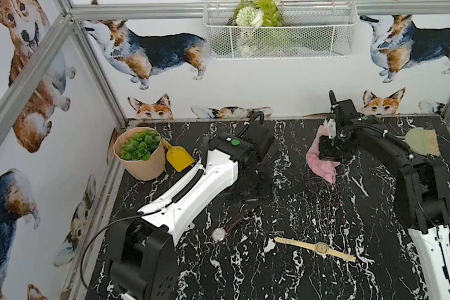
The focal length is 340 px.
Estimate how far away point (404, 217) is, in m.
0.66
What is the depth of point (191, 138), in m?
1.19
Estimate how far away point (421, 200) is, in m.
0.68
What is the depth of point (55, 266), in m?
0.88
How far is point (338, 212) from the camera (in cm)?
99.9
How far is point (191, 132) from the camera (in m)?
1.21
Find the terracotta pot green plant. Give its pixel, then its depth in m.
(141, 151), 0.966 m
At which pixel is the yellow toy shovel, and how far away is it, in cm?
(180, 160), 111.8 cm
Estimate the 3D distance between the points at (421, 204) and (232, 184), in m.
0.37
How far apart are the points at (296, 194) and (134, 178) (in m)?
0.51
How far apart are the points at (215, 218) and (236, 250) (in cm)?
11.6
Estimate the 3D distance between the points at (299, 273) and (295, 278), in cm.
1.6
